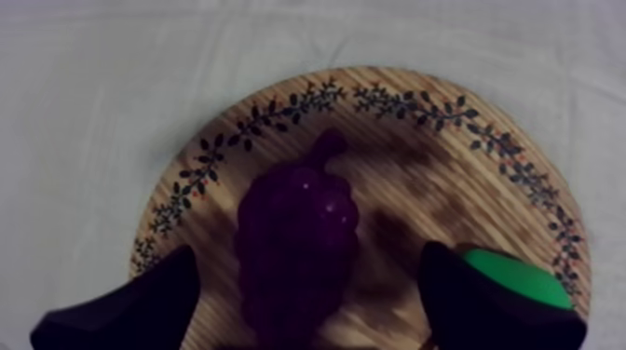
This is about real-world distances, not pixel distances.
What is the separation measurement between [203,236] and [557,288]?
0.207 metres

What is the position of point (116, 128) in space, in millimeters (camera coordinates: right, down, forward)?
(-158, -36, 243)

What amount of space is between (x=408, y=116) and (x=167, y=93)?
171 millimetres

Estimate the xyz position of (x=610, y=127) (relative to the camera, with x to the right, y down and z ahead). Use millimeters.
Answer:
(225, -38, 216)

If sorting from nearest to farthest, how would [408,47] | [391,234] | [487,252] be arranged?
[487,252]
[391,234]
[408,47]

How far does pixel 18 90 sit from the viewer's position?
0.856 ft

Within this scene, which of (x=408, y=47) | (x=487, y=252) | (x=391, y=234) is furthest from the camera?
(x=408, y=47)

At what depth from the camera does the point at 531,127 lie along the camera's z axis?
0.221 metres

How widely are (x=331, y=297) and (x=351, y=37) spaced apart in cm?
17.2

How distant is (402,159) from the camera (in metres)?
0.217

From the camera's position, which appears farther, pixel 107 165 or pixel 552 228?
pixel 107 165

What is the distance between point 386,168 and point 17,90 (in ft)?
1.180

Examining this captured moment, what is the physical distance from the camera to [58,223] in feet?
0.772

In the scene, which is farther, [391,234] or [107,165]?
[107,165]

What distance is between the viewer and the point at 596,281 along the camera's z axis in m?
0.200

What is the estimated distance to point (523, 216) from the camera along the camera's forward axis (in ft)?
0.666

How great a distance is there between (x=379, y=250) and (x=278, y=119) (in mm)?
102

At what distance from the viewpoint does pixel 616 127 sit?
0.709ft

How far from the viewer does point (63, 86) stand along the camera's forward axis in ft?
0.836

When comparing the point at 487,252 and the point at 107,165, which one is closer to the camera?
the point at 487,252

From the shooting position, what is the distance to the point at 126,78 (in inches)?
9.81

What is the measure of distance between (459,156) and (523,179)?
4.6 cm

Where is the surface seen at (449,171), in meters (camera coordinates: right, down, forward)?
(0.077, -0.003, 0.213)
